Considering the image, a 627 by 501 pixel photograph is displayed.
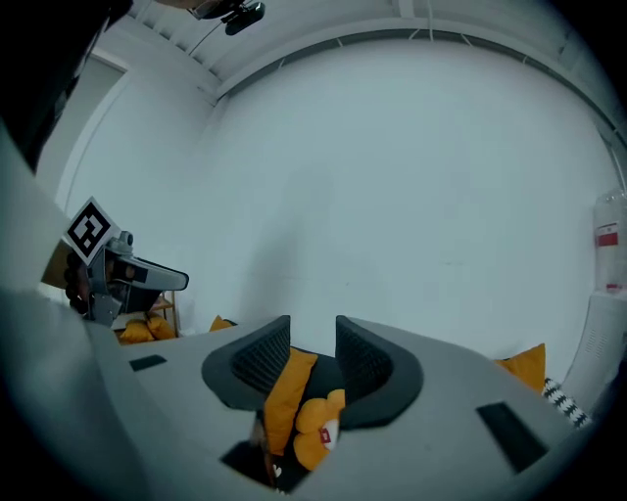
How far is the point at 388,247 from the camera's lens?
436 millimetres

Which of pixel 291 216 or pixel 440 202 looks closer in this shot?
pixel 440 202

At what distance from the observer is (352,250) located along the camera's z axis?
18.88 inches

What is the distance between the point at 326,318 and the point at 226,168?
1039 mm

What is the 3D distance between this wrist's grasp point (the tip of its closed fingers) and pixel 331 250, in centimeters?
40.8

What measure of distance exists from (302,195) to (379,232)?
328 mm

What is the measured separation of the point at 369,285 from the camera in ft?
1.468

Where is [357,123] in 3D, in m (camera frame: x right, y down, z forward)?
(0.179, -0.524, 0.508)

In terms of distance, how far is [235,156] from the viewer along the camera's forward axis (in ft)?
2.635

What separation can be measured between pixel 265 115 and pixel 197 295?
4.189ft

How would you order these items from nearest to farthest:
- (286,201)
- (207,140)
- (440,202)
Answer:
1. (440,202)
2. (286,201)
3. (207,140)

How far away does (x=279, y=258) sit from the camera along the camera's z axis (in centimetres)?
58.7

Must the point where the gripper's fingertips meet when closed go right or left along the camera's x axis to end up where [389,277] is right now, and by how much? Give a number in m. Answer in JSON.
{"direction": "right", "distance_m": 0.238}

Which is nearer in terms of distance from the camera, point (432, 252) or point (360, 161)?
point (432, 252)

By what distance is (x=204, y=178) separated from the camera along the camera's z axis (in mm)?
947

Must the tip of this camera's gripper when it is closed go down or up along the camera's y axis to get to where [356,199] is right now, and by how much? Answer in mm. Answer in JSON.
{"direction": "up", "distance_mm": 220}

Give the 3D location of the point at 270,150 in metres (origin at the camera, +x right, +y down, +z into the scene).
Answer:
(-0.229, -0.510, 0.679)

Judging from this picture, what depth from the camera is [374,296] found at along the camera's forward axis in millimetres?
438

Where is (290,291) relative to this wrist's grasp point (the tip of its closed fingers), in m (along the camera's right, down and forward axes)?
(-0.087, 0.115, 0.448)

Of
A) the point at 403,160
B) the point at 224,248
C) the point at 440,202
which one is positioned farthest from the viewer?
the point at 224,248

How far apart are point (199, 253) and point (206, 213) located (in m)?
0.274

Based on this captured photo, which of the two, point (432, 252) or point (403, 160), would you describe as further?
point (403, 160)

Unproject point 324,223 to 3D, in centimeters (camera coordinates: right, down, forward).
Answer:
(3.6, -8.6, 52.6)

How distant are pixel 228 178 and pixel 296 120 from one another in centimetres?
52.2

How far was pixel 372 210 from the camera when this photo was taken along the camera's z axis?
46.4 cm

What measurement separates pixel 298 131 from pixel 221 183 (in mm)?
575

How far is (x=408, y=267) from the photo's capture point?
1.336 feet
